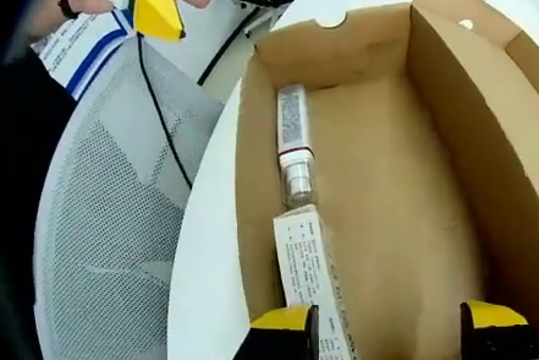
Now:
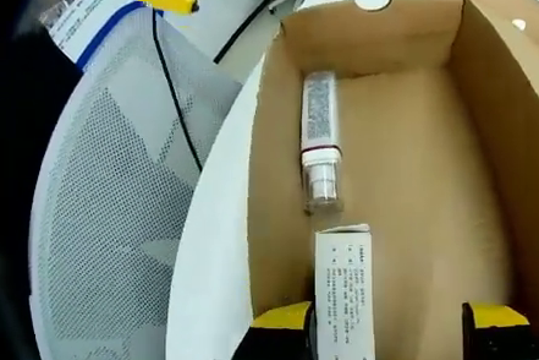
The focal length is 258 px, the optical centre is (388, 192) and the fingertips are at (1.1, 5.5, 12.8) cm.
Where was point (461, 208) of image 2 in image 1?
[426, 196]
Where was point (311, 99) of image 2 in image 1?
[284, 110]
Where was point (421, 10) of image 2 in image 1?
[373, 22]
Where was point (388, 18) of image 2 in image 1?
[345, 33]
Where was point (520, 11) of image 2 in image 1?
[466, 12]
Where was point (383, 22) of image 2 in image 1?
[341, 37]
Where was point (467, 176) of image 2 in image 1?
[429, 168]
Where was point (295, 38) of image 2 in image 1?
[267, 58]
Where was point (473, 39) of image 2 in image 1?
[422, 44]
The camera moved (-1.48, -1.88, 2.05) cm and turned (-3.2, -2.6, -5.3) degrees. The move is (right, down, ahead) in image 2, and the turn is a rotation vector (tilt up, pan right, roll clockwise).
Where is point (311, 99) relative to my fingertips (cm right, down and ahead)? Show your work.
In image 1: (284, 110)
Lens distortion: too large to triangulate
Estimated depth ≈ 19.0 cm
Right of the camera ≈ -6.2 cm
Down from the camera ≈ -7.4 cm
From the fingertips = (right, down, depth) - fingertips = (-6.2, -7.4, 19.0) - (1.1, 5.5, 12.8) = (-7.3, -12.9, 6.2) cm
Would closing now pinch that exact spot? no
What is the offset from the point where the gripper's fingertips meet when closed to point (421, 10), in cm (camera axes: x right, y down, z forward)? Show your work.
In image 1: (373, 22)
Lens distortion: too large to triangulate
Estimated depth ≈ 16.8 cm
Right of the camera ≈ 2.6 cm
Down from the camera ≈ -14.6 cm
From the fingertips = (right, down, depth) - fingertips = (2.6, -14.6, 16.8) - (1.1, 5.5, 12.8) = (1.5, -20.1, 4.0) cm
Would closing now pinch that exact spot? no
